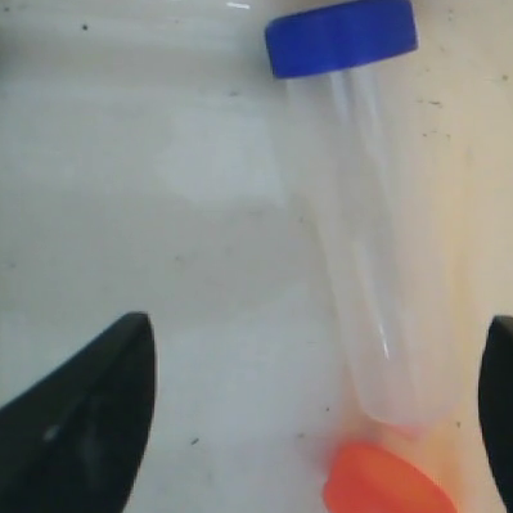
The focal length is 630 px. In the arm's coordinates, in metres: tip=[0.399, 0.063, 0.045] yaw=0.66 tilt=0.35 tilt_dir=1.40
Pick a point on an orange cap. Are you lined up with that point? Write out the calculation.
Orange cap: pixel (386, 493)
Going straight down, the gripper lands at: (276, 293)
Error right in the image ≈ 0.025 m
Error up in the image ≈ -0.046 m
Image right, in the arm's axes = (cos(yaw), sin(yaw)) = (cos(0.66), sin(0.66)) = (0.790, 0.613)
Image up, in the arm's axes = (-sin(yaw), cos(yaw)) = (-0.613, 0.790)
Move = error right × image right + error up × image up = 0.025 × (0.790, 0.613) + (-0.046) × (-0.613, 0.790) = (0.048, -0.021) m
New position = tip + move = (0.399, 0.063) + (0.048, -0.021) = (0.447, 0.042) m
Distance to move = √(0.048² + (-0.021)²) = 0.052 m
Lined up (within 0.02 m)? 0.052 ≥ 0.02, so no
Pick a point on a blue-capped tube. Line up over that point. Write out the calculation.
Blue-capped tube: pixel (361, 283)
Going straight down, the gripper lands at: (276, 293)
Error right in the image ≈ 0.023 m
Error up in the image ≈ 0.002 m
Image right, in the arm's axes = (cos(yaw), sin(yaw)) = (cos(0.66), sin(0.66)) = (0.790, 0.613)
Image up, in the arm's axes = (-sin(yaw), cos(yaw)) = (-0.613, 0.790)
Move = error right × image right + error up × image up = 0.023 × (0.790, 0.613) + 0.002 × (-0.613, 0.790) = (0.017, 0.016) m
New position = tip + move = (0.399, 0.063) + (0.017, 0.016) = (0.416, 0.079) m
Distance to move = √(0.017² + 0.016²) = 0.023 m
Lined up already (within 0.02 m)? 0.023 ≥ 0.02, so no
